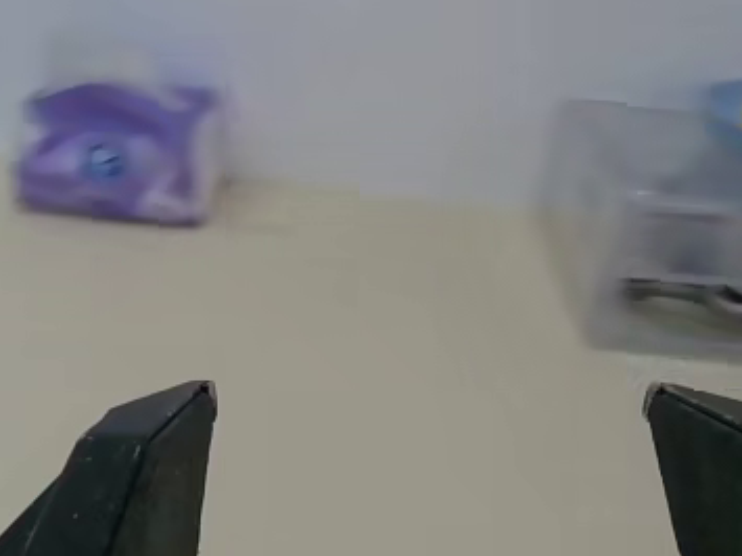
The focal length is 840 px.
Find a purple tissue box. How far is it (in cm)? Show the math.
Pixel: (130, 153)
Opposite edges: (26, 148), (221, 158)
Span in pixels = sqrt((221 - 26)**2 + (158 - 148)**2) = 195 px
Physical span ~ 13.5 cm
Depth = focal length * physical span / span in pixels = 840 * 13.5 / 195 = 58.2 cm
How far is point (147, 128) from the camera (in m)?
0.564
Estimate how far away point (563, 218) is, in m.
0.571
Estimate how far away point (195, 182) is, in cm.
57.5
